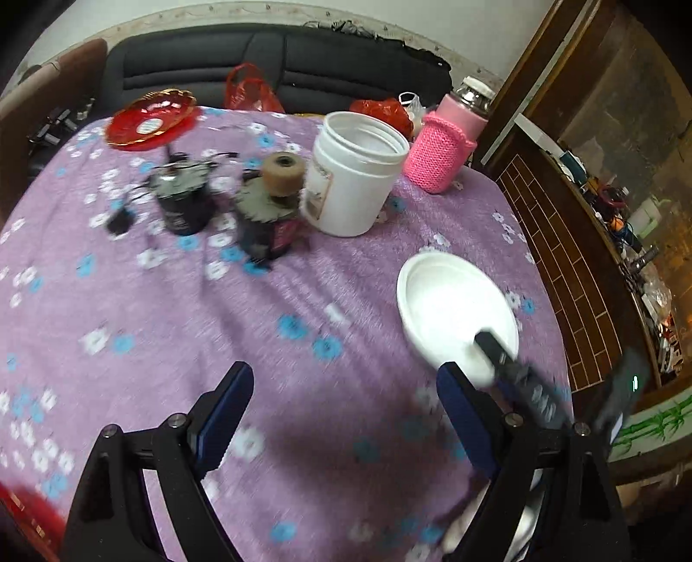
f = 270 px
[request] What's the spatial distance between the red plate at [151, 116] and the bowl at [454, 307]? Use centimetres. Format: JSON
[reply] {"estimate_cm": 54.4}
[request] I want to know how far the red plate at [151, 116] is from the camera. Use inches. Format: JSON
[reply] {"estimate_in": 11.3}
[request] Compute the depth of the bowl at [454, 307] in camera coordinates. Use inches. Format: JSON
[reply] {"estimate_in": 9.8}
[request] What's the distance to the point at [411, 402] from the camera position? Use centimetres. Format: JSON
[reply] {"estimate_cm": 20.7}
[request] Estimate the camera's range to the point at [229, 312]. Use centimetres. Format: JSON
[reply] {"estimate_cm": 20.0}
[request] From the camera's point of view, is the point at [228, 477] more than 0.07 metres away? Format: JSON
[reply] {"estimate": true}
